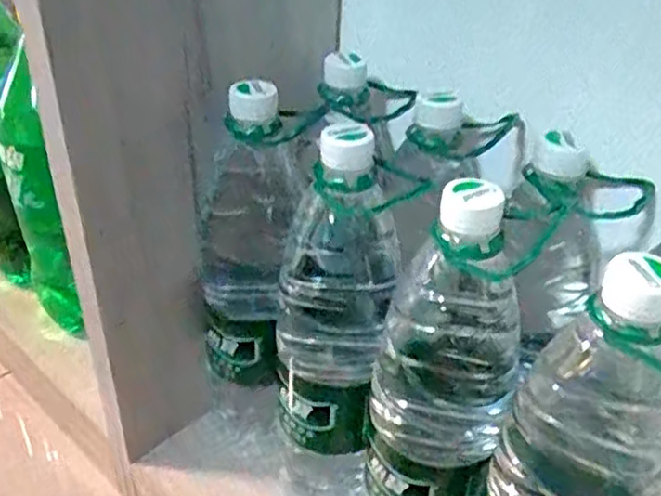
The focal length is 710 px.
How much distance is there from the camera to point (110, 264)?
0.56m

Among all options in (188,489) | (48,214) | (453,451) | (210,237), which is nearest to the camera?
(453,451)

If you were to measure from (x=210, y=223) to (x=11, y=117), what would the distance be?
0.820 feet

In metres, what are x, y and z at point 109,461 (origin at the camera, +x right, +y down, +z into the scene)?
(-0.202, 0.194, 0.647)

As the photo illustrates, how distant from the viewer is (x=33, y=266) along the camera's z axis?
29.85 inches

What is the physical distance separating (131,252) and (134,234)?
1.6cm

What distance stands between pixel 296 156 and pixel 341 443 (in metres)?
0.21

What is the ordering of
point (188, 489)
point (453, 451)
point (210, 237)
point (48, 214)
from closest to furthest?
1. point (453, 451)
2. point (210, 237)
3. point (188, 489)
4. point (48, 214)

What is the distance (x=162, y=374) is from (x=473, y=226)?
33.8 centimetres

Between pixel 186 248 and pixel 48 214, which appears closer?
pixel 186 248

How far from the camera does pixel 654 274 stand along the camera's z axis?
320 millimetres

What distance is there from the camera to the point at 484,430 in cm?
43.3

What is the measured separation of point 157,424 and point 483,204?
37.7cm

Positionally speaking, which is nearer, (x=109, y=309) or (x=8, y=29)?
(x=109, y=309)

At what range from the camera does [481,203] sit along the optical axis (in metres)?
0.37

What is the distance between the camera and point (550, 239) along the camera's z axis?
44.2 centimetres

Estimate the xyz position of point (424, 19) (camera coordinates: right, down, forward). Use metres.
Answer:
(0.072, -0.174, 0.544)

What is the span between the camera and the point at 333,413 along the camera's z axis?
0.50 meters

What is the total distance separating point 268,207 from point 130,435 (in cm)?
24.7

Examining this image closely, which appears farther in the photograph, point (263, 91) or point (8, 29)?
point (8, 29)

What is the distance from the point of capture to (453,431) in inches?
17.72

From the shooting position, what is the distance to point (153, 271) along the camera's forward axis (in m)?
0.57

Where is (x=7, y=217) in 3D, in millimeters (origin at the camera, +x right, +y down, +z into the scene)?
(-368, -34, 811)
